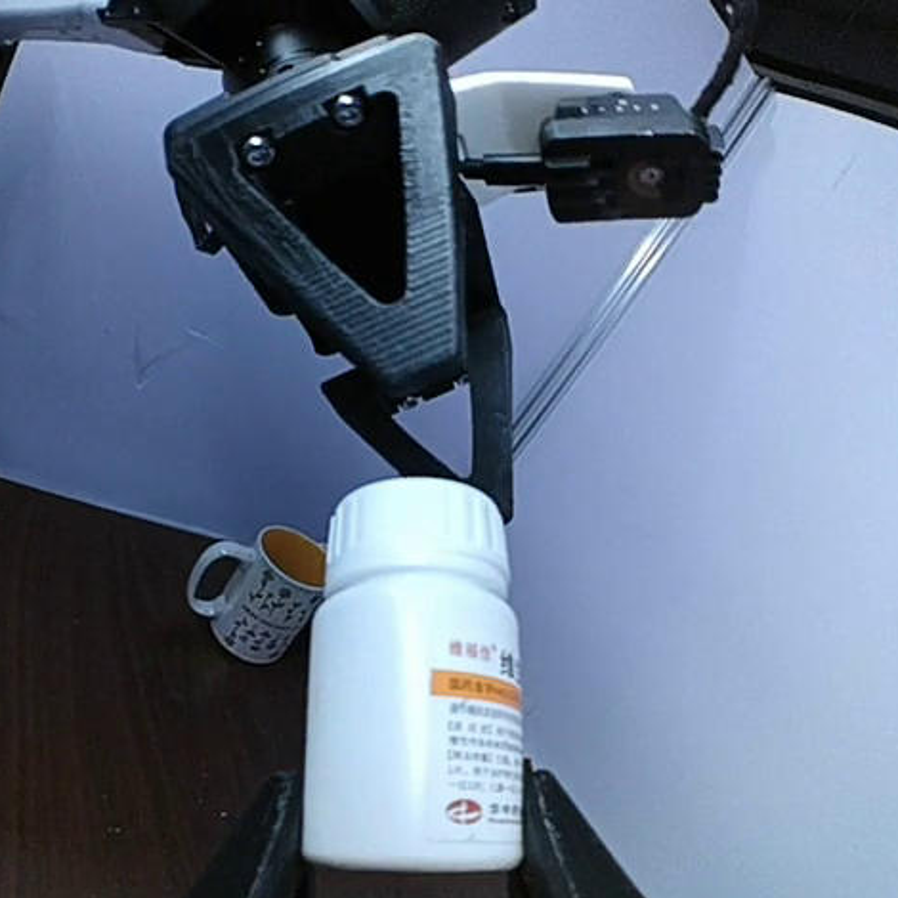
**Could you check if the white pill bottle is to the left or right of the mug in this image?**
right

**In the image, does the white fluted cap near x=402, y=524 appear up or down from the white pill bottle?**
up

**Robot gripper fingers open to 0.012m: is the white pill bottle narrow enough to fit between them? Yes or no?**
no

